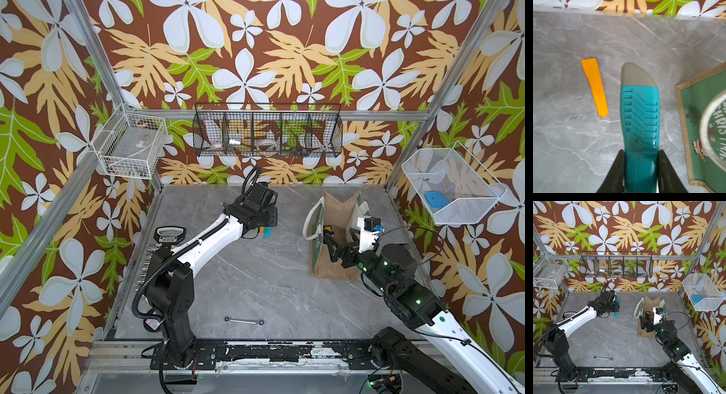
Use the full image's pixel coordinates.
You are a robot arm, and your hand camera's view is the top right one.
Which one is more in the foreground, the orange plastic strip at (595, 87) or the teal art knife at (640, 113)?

The teal art knife

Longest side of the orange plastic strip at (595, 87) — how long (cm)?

13.7 centimeters

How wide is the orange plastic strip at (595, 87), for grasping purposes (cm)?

2.8 centimeters

